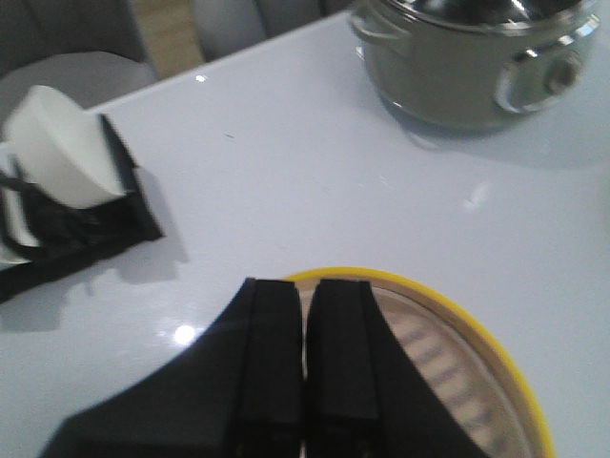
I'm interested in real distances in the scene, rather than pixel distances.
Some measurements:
**Find the distance between point x=236, y=148 and point x=498, y=208. Reply in plain English.**
Roughly 30.4 centimetres.

**Tell me the distance from the viewpoint to point x=231, y=290. Reply in plain English.**
Point x=231, y=290 sits about 46.1 centimetres away.

**Which is closest to the camera between point x=236, y=148 and point x=481, y=57? Reply in plain English.**
The closer one is point x=481, y=57.

**How far does the camera sit from point x=582, y=261? Reply in plain English.**
Estimated at 44.9 centimetres.

